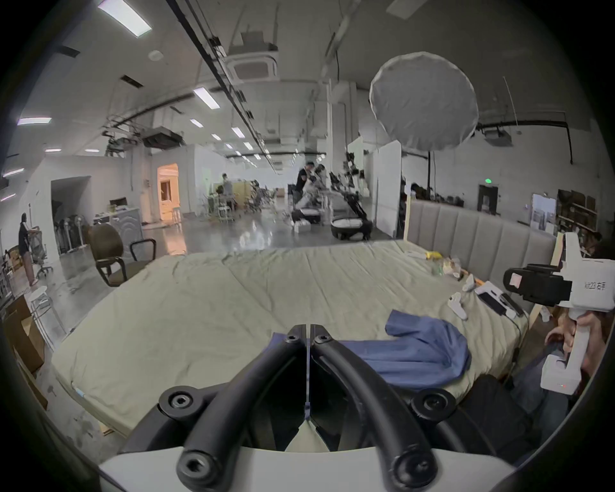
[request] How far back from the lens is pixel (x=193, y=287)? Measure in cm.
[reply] ~72.2 centimeters
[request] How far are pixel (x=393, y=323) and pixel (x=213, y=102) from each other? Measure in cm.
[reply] ~566.9 centimeters
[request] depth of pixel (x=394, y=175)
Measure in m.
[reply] ~2.806 meters
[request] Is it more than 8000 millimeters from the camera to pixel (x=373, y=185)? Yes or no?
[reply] No
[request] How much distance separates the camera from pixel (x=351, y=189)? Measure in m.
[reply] ~2.850 meters
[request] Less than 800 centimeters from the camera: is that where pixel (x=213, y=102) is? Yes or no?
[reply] Yes
